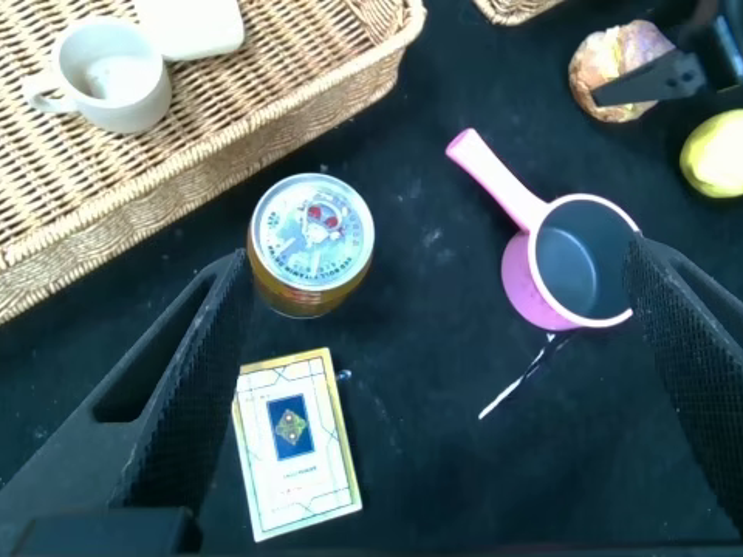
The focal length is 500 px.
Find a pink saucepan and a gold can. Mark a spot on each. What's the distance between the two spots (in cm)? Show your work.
Pink saucepan: pixel (567, 249), depth ≈ 36.9 cm
Gold can: pixel (311, 232), depth ≈ 24.5 cm
Offset in the image plane ≈ 16.7 cm
Depth offset = 36.9 - 24.5 = 12.4 cm
Total distance = √(offset in the image plane² + depth offset²) = √(16.7² + 12.4²) = 20.8 cm
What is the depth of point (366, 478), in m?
0.306
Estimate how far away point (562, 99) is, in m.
0.401
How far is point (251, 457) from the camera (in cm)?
28.4
